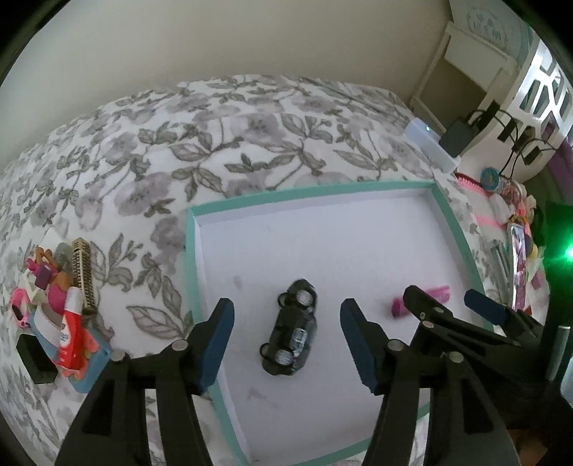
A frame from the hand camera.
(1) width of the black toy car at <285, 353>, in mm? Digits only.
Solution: 30
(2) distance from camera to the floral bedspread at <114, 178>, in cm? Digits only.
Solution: 20.9
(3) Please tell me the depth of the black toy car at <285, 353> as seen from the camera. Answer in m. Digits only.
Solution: 0.132
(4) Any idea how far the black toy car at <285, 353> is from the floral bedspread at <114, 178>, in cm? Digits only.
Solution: 28.0
